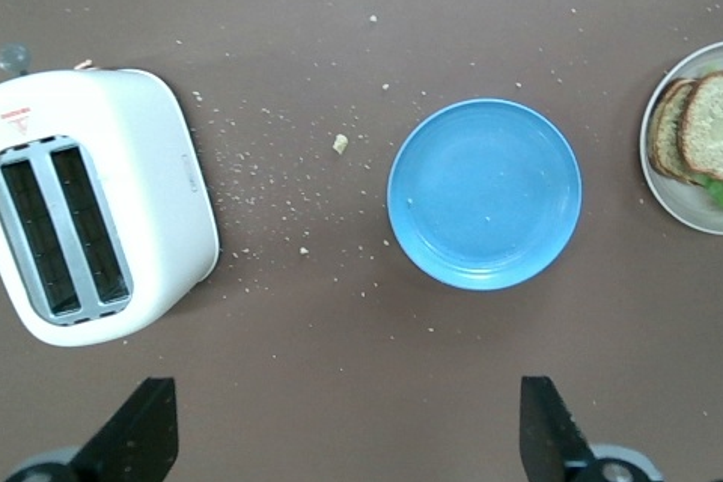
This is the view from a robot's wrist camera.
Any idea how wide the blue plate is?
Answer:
around 195 mm
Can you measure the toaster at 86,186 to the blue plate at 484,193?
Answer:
around 370 mm
